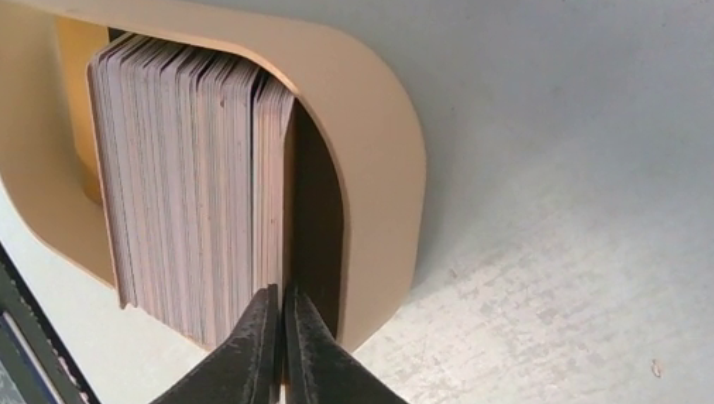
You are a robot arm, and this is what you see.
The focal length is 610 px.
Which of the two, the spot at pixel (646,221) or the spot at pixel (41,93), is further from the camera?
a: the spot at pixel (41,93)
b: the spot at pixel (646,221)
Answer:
a
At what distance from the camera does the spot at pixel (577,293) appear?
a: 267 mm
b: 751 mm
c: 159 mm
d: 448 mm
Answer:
c
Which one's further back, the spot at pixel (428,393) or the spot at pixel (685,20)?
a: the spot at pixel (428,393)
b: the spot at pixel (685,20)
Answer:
a
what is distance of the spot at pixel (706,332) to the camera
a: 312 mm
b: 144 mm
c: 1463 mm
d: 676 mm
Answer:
b
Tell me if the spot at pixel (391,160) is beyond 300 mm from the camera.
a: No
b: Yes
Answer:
a
